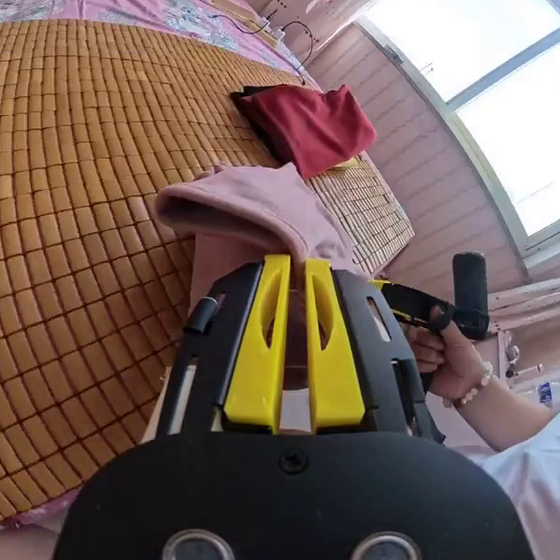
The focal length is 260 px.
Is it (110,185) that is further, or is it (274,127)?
(274,127)

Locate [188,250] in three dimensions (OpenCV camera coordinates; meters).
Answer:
(-0.137, -0.043, 0.378)

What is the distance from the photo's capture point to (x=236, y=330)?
85 mm

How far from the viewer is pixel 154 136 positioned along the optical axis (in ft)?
1.326

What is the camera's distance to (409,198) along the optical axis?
5.121 ft

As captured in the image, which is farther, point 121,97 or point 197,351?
point 121,97

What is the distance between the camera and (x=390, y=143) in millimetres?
1518

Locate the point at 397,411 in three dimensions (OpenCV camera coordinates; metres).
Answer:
(0.030, 0.036, 0.061)

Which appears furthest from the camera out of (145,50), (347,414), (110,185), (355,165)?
(355,165)

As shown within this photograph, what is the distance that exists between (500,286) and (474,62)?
1.557 m

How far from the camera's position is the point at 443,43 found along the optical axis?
1094mm

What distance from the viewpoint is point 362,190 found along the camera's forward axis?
0.919 meters

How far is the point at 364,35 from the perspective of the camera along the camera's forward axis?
130.0cm

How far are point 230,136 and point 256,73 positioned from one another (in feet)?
1.594

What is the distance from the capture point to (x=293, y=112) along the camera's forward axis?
0.581 m

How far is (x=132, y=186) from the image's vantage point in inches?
13.80

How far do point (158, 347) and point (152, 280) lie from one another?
8.7 cm

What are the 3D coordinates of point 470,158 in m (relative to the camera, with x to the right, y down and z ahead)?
(1.198, -0.749, 1.259)

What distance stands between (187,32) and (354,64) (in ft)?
4.566

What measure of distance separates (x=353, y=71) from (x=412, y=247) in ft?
4.429

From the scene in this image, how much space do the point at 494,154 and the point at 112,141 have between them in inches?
78.11

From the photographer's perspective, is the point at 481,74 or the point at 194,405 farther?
the point at 481,74

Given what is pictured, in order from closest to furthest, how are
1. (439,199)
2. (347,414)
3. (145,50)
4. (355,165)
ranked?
1. (347,414)
2. (145,50)
3. (355,165)
4. (439,199)
